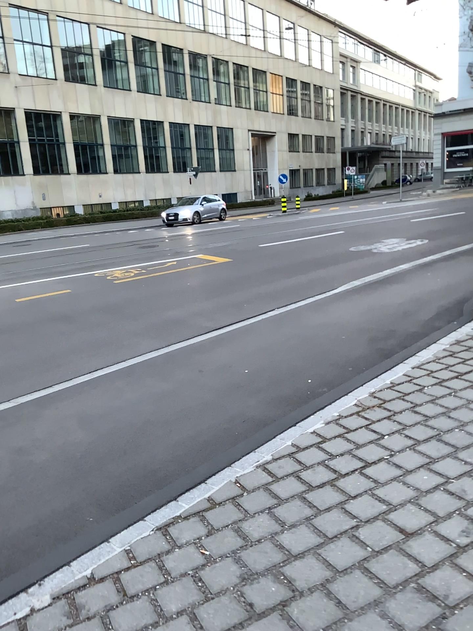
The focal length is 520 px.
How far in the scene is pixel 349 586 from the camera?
207 cm

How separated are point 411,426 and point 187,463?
1432 millimetres

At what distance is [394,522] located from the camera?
2406mm

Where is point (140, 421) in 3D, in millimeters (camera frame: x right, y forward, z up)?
(-709, 3900, -842)

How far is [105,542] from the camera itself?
8.34ft

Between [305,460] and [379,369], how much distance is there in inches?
62.8

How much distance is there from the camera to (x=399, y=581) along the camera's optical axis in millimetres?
2059

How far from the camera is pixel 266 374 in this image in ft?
15.0

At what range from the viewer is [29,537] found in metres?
2.64

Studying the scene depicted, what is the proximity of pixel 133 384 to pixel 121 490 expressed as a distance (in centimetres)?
179

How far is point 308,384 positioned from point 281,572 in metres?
2.17

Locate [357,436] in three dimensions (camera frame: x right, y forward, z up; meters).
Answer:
(0.77, 3.31, -0.81)

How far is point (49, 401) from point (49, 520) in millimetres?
1931

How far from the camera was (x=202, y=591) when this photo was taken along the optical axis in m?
2.15

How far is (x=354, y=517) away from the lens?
98.0 inches

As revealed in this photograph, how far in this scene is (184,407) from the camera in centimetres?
408

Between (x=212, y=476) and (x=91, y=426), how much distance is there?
4.20 feet

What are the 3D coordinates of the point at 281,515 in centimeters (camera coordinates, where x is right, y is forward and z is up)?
(23, 259, -102)
